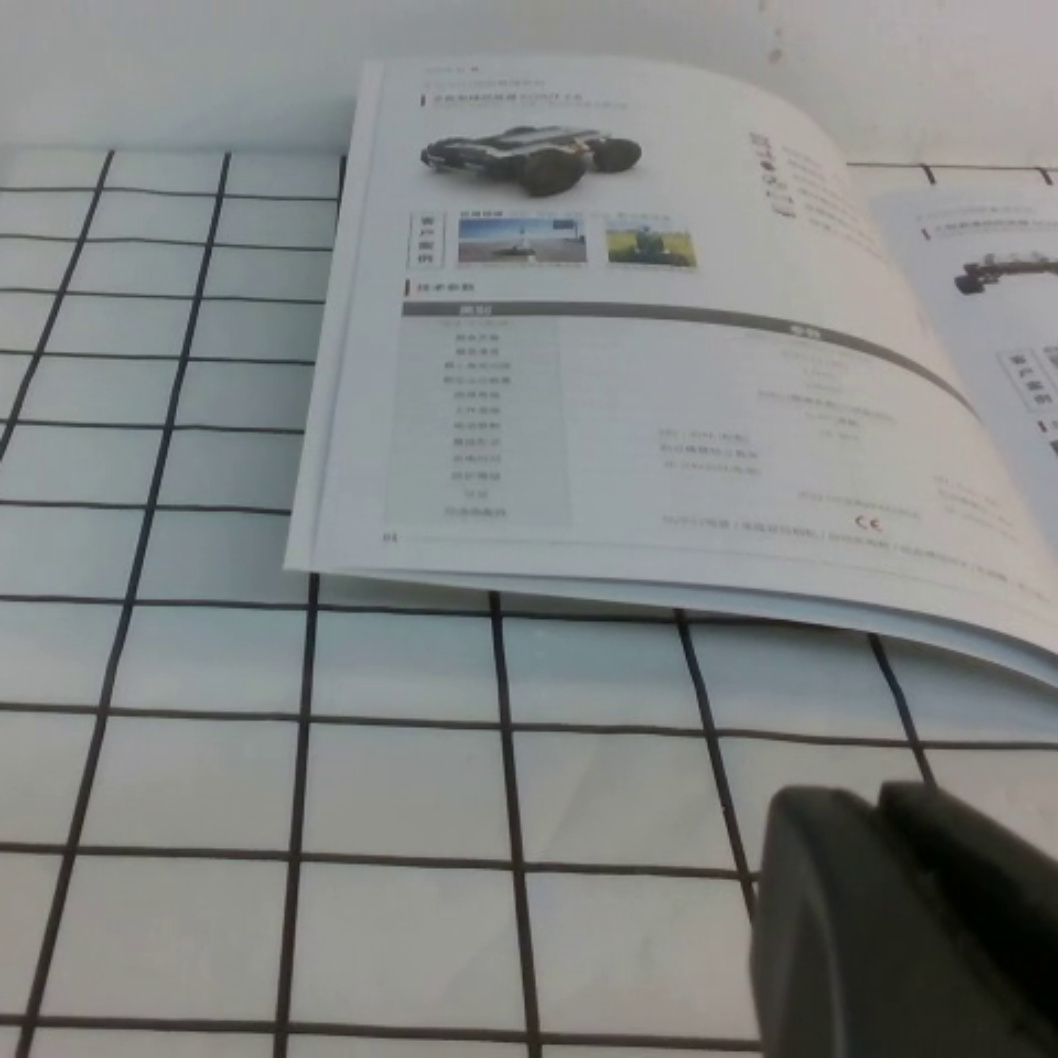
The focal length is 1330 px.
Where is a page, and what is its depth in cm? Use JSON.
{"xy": [649, 362], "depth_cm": 37.3}
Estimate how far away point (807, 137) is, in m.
0.50
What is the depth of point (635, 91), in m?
0.50
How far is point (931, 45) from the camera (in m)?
0.54
